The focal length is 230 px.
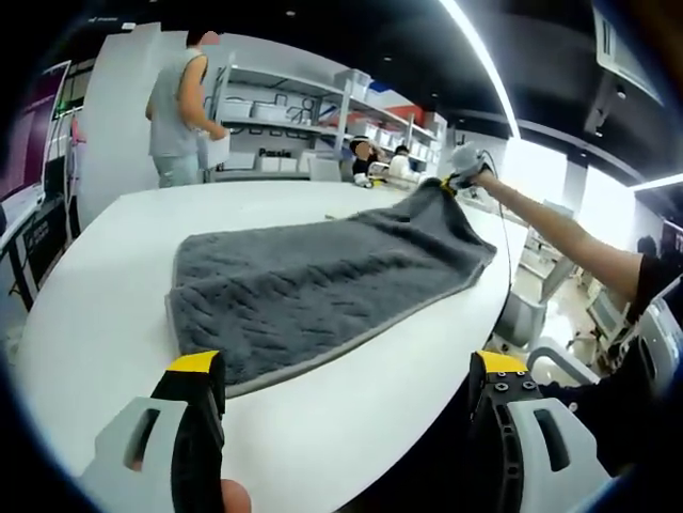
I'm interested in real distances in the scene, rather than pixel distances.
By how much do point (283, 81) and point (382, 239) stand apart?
2.598 meters

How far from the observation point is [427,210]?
0.558 meters

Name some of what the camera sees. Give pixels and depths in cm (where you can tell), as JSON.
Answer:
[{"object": "person", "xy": [176, 100]}, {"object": "grey towel", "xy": [310, 289], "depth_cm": 25.0}]

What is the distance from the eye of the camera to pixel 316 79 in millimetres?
2543

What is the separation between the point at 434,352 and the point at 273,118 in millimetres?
2769

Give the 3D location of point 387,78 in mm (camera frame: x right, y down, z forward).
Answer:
(781, -3316, 3186)

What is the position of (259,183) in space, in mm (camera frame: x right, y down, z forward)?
(-437, -376, 1051)

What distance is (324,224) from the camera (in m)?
0.454

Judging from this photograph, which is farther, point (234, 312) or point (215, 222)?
point (215, 222)

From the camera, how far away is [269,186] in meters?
0.965

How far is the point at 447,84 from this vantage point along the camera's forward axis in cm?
308.9

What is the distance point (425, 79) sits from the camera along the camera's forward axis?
3.060m

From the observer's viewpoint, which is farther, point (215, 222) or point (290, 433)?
point (215, 222)

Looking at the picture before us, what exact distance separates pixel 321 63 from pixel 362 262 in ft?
11.938

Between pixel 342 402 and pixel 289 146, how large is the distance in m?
3.184

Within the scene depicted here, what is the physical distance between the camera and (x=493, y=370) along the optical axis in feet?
0.263

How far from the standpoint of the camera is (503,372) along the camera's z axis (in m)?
0.076

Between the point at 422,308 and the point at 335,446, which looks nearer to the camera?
the point at 335,446
